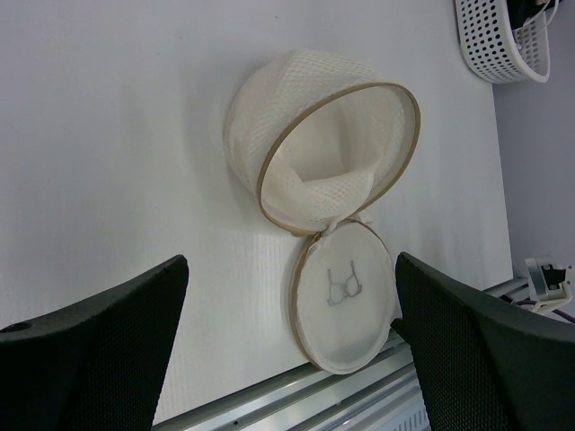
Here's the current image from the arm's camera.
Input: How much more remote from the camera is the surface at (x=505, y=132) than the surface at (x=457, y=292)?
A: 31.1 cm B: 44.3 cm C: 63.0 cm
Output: C
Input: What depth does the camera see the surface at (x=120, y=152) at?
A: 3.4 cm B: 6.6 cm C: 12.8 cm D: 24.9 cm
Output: D
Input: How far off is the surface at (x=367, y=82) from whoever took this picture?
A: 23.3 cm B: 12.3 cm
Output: A
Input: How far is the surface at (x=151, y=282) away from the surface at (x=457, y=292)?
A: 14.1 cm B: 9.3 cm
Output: B
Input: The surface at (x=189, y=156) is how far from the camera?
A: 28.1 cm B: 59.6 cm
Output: A
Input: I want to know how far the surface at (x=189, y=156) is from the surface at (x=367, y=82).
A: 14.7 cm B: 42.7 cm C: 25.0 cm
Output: A
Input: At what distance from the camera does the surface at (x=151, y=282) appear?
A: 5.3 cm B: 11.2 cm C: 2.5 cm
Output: B
